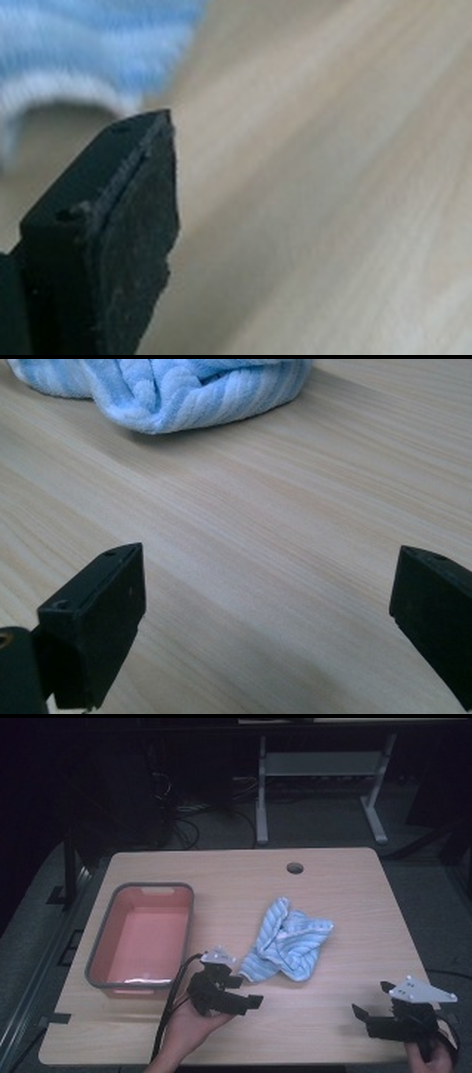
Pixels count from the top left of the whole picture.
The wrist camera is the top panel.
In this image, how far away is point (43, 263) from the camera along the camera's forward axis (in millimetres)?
73

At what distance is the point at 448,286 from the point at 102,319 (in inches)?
5.00

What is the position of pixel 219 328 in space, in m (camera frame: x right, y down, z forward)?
(-0.003, 0.037, 0.155)

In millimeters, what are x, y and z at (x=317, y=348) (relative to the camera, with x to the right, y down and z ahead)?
(21, 43, 159)

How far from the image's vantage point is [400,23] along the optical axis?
0.204 metres

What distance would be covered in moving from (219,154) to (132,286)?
0.089 metres

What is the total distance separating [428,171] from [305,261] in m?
0.052

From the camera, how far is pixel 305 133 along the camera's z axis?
0.590 feet

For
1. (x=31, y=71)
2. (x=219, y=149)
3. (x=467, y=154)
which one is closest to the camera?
(x=31, y=71)

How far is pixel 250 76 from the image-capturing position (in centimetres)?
18.2

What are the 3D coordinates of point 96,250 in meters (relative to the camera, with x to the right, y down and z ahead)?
(-0.016, 0.008, 0.072)

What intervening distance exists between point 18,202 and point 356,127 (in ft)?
0.317

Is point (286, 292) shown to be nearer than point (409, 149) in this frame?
Yes

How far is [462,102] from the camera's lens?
0.654ft

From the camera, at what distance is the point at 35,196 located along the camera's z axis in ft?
0.506

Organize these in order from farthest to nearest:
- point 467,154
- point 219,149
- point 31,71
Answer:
point 467,154 > point 219,149 > point 31,71

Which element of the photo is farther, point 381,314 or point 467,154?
point 467,154

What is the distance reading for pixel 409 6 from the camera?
20.8 cm

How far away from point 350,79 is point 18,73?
9.8 cm

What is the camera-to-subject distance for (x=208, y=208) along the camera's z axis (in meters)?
0.164

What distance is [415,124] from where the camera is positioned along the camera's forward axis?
19.1 cm

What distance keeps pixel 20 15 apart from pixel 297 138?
0.081 meters
